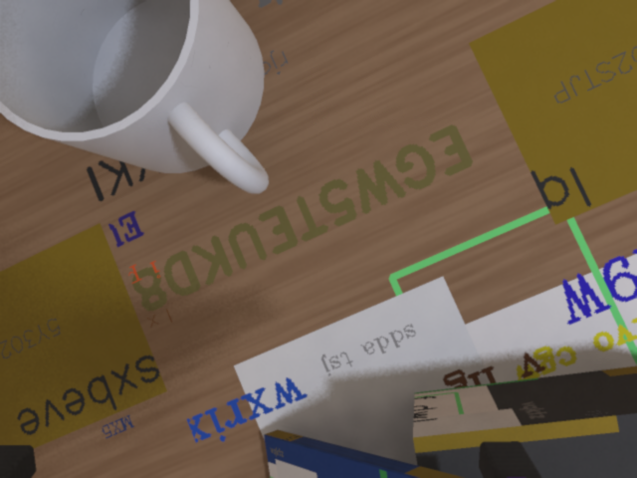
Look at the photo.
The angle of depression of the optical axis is 80°.
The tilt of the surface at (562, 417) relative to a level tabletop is 88°.
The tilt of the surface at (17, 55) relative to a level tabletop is 90°.
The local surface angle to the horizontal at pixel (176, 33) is 0°.
